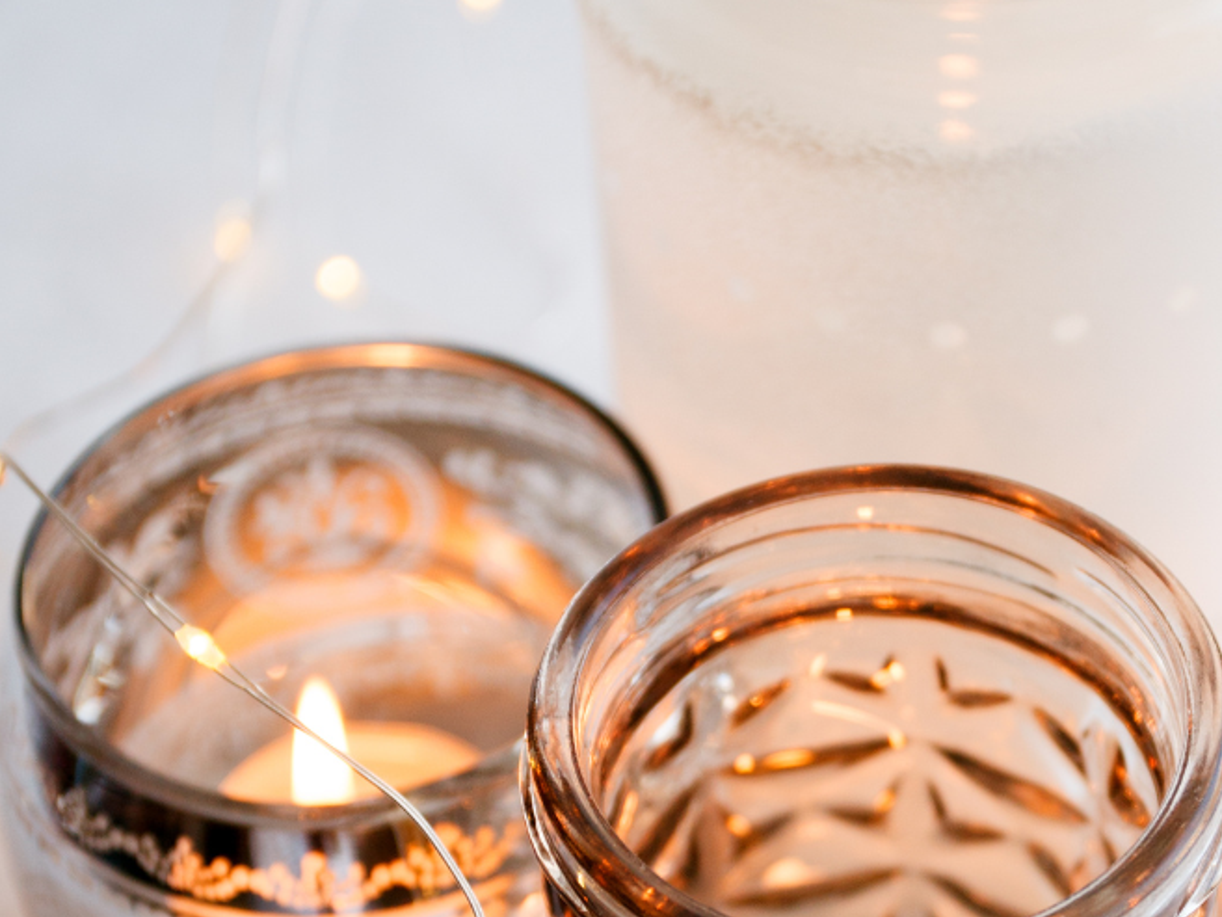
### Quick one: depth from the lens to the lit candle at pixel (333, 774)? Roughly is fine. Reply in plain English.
I'd say 40 cm.

